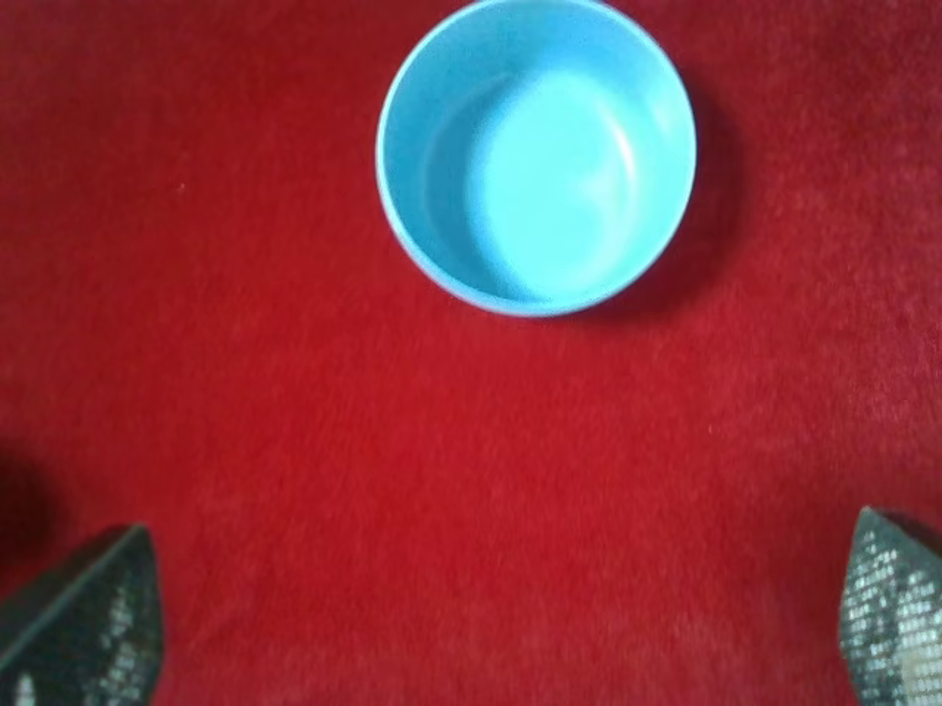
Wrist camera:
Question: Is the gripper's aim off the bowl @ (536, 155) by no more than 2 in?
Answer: Yes

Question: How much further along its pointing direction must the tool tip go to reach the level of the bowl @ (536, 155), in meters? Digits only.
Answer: 0.279

